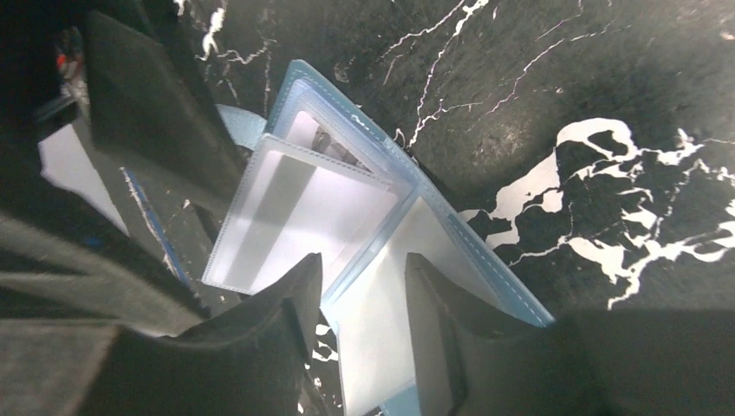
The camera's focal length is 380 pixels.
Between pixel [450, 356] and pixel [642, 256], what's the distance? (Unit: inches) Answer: 3.4 inches.
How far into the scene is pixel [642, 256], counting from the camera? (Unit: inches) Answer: 4.6 inches.
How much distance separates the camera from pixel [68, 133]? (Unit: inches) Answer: 15.1 inches.
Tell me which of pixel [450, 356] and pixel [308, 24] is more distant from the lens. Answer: Pixel [308, 24].
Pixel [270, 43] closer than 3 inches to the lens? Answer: Nope.
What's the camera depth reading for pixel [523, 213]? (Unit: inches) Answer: 5.3 inches.
